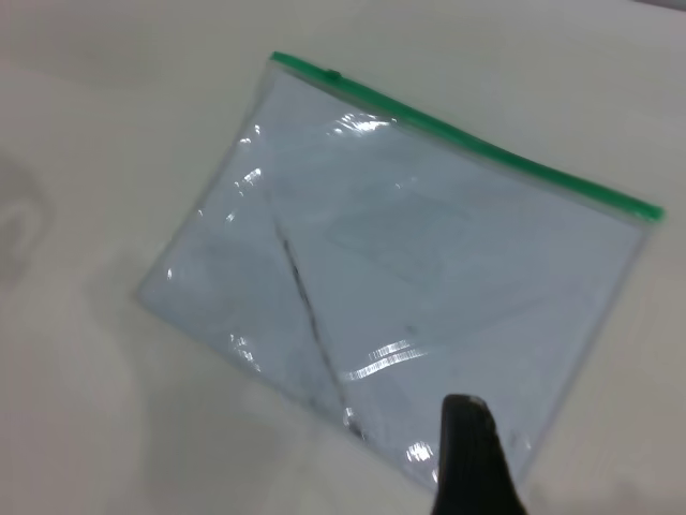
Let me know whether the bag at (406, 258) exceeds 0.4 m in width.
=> No.
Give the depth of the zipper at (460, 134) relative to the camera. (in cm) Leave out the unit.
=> 46.5
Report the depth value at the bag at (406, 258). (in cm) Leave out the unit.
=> 44.9
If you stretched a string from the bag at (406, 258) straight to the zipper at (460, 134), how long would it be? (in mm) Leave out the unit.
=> 98
